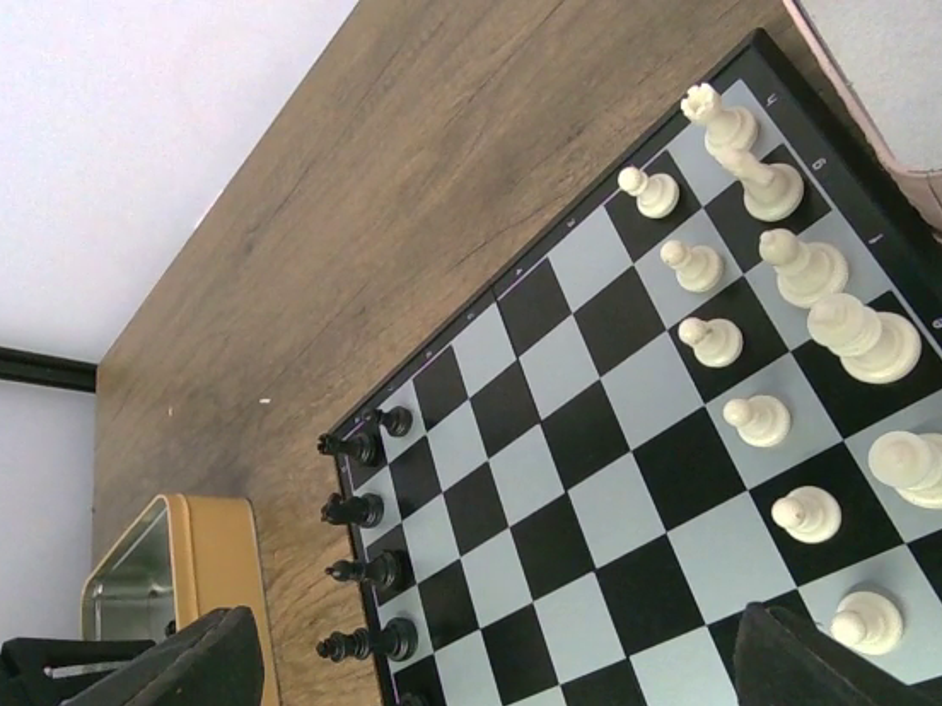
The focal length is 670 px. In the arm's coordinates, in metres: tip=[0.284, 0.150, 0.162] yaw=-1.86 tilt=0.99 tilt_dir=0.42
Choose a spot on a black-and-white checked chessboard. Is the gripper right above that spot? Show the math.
Black-and-white checked chessboard: at (579, 519)
Going straight down, the gripper lands at: (829, 616)
Error right in the picture ~ -0.085 m
Error up in the picture ~ 0.031 m
Picture right, in the arm's axes = (cos(yaw), sin(yaw)) = (cos(-1.86), sin(-1.86)) = (-0.285, -0.958)
Picture up, in the arm's axes = (-sin(yaw), cos(yaw)) = (0.958, -0.285)
Move = error right * picture right + error up * picture up = -0.085 * (-0.285, -0.958) + 0.031 * (0.958, -0.285) = (0.054, 0.073) m
Target = tip + move = (0.284, 0.150) + (0.054, 0.073) = (0.338, 0.223) m
Distance to move = sqrt(0.054**2 + 0.073**2) = 0.091 m
Lined up (within 0.02 m)? 0.091 >= 0.02, so no
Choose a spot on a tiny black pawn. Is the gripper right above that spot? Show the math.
Tiny black pawn: at (362, 510)
Going straight down, the gripper lands at: (829, 616)
Error right in the picture ~ -0.207 m
Error up in the picture ~ 0.042 m
Picture right, in the arm's axes = (cos(yaw), sin(yaw)) = (cos(-1.86), sin(-1.86)) = (-0.285, -0.958)
Picture up, in the arm's axes = (-sin(yaw), cos(yaw)) = (0.958, -0.285)
Move = error right * picture right + error up * picture up = -0.207 * (-0.285, -0.958) + 0.042 * (0.958, -0.285) = (0.099, 0.186) m
Target = tip + move = (0.284, 0.150) + (0.099, 0.186) = (0.383, 0.336) m
Distance to move = sqrt(0.099**2 + 0.186**2) = 0.211 m
Lined up (within 0.02 m)? 0.211 >= 0.02, so no
